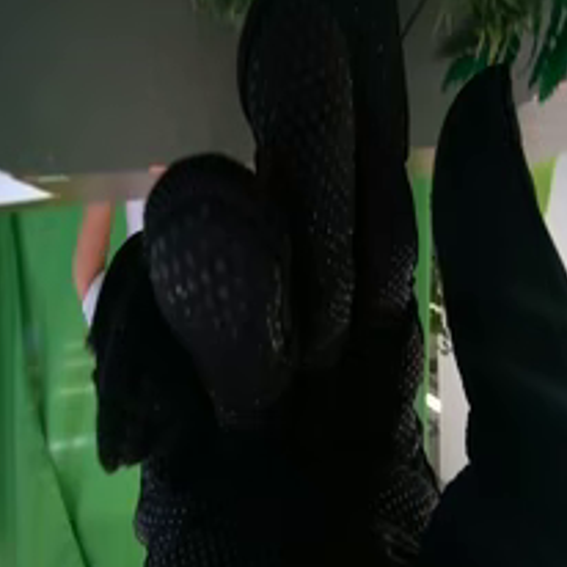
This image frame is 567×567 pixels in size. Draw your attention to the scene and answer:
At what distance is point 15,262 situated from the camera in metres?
0.966

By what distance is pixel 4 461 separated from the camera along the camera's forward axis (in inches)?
37.89

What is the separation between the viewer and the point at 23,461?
0.981 meters

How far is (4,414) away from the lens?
3.149ft

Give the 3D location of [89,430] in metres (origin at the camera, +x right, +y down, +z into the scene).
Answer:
(-0.647, 0.276, 1.033)

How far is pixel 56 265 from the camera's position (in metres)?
0.996

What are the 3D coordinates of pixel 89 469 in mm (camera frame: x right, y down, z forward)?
(-647, 348, 1033)

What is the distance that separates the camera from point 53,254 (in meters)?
0.993

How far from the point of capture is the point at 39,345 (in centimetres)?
98.9

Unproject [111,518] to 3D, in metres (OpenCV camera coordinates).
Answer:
(-0.575, 0.443, 1.039)

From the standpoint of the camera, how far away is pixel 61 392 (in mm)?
1014

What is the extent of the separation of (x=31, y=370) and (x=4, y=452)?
15.6 centimetres

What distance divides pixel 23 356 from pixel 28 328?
0.050 metres

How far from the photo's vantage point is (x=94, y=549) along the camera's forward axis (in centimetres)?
102.8

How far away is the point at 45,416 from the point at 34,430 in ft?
0.117
